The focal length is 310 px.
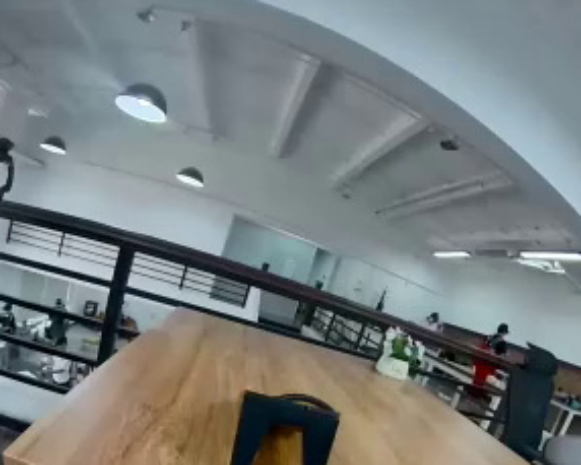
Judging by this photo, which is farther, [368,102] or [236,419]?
[368,102]

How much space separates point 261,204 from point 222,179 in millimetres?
864

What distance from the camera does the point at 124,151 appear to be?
18.674ft

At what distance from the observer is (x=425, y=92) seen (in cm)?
157.1

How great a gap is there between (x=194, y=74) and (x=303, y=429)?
4.994m

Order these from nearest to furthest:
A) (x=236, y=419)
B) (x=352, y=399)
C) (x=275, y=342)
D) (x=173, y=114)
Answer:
(x=236, y=419) → (x=352, y=399) → (x=275, y=342) → (x=173, y=114)

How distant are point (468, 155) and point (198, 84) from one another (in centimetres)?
380.4

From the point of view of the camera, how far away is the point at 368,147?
488.3 centimetres

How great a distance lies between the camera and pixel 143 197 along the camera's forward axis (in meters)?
5.834

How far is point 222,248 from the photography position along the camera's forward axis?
6060 mm

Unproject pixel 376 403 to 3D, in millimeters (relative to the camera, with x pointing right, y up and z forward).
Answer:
(222, -426, 676)

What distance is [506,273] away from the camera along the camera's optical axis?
470.4cm

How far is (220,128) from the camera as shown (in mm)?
5838

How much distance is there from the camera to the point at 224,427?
37.0 centimetres

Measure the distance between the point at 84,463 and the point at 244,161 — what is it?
6.183 m

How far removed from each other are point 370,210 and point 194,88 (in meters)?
3.991

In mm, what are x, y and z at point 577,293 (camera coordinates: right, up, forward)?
(4161, -557, 3389)

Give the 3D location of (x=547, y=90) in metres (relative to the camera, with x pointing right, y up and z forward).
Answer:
(1.595, 1.063, 1.679)

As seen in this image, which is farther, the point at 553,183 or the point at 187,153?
the point at 187,153

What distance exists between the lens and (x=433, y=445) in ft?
1.586

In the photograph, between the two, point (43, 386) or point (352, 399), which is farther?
point (43, 386)

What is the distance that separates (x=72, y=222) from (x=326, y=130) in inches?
171.24

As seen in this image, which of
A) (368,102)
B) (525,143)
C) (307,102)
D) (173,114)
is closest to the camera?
(525,143)
